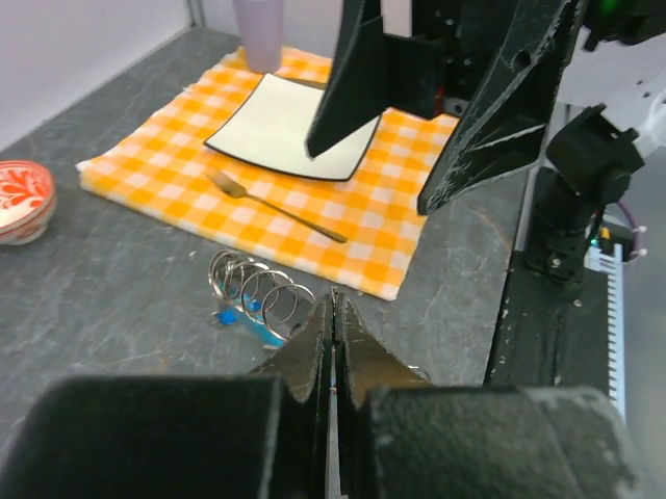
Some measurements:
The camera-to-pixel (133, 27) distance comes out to 29.2 inches.
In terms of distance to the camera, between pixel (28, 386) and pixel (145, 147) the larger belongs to pixel (145, 147).
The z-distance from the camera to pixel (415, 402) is 1.3 inches.
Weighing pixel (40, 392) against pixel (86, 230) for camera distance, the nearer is pixel (40, 392).
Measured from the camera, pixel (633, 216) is 21.8 inches away.
